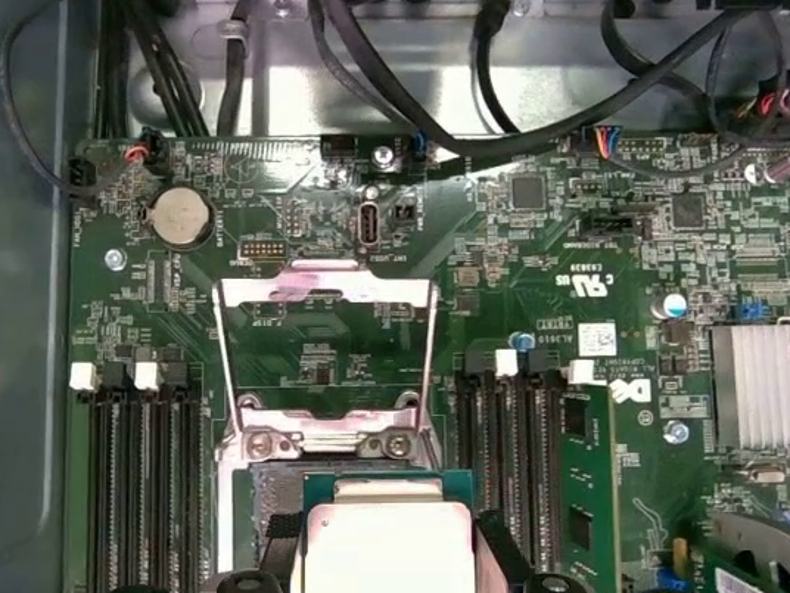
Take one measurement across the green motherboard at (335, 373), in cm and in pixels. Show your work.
Real size ~ 21.5 cm
Edge pixels: (77, 373), (714, 373)
Apparent size = 714 - 77 = 637 px
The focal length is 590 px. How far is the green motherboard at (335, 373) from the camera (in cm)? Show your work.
Depth = focal length * real size / apparent size = 590 * 21.5 / 637 = 19.9 cm
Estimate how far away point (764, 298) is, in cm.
20.7
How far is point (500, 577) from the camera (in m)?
0.118
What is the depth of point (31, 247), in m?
0.185
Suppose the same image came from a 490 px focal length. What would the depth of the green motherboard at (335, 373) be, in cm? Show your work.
Depth = focal length * real size / apparent size = 490 * 21.5 / 637 = 16.5 cm
